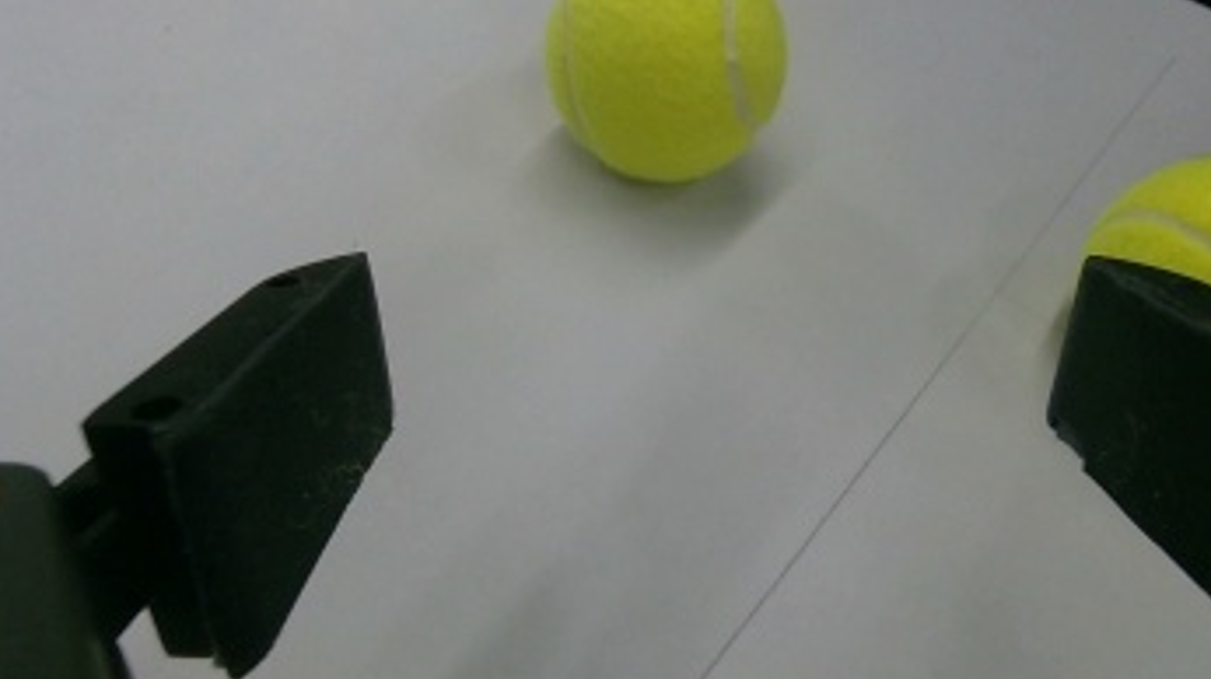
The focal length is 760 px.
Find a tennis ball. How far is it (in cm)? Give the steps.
Location: (663, 57)
Edges: (547, 59), (785, 59)
Span in the image = 785 - 547 = 238 px
Physical span: about 6.3 cm
Distance = focal length * physical span / span in the image = 760 * 6.3 / 238 = 20.1 cm
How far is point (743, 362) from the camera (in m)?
0.198
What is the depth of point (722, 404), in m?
0.189
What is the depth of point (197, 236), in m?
0.195
